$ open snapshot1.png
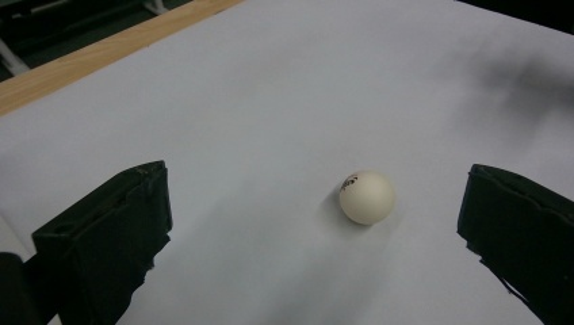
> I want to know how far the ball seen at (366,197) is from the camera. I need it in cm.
20.3
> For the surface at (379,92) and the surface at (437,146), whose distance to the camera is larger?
surface at (379,92)
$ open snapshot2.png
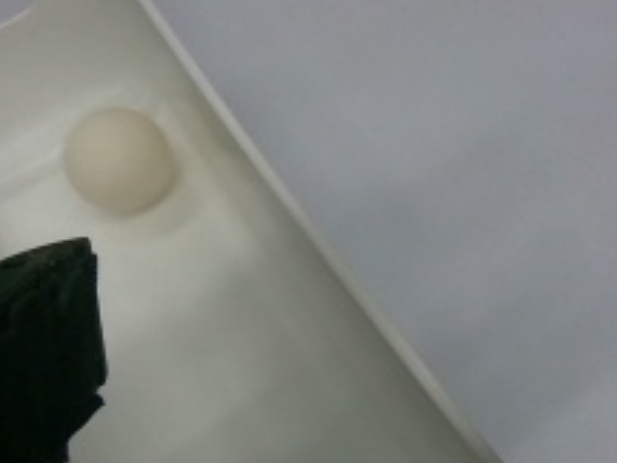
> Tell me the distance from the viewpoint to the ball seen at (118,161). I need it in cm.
24.2
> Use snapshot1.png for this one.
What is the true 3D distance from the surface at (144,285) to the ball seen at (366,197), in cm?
16.2
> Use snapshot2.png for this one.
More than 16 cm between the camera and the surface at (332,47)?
yes
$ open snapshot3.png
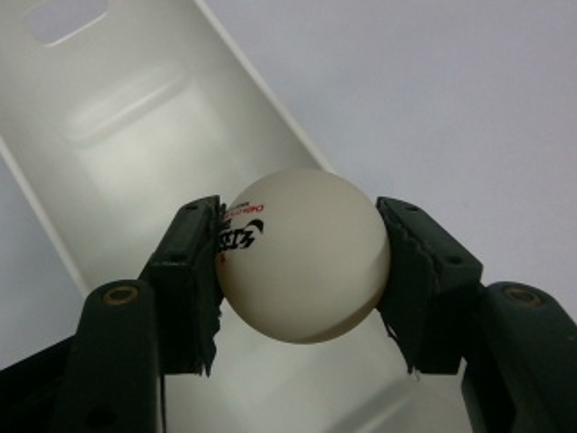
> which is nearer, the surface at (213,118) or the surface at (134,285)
surface at (134,285)
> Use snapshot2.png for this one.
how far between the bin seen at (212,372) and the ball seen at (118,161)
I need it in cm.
8.8
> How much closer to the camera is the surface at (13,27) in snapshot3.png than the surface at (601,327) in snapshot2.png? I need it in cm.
4.4
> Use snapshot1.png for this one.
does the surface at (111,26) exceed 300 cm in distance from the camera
no
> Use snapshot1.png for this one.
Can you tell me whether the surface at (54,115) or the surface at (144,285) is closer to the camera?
surface at (144,285)
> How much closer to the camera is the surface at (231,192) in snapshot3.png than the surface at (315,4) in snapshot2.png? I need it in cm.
6.7
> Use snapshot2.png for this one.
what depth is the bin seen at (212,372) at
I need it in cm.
22.8
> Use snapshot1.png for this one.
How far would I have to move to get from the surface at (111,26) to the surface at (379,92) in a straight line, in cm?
183.2
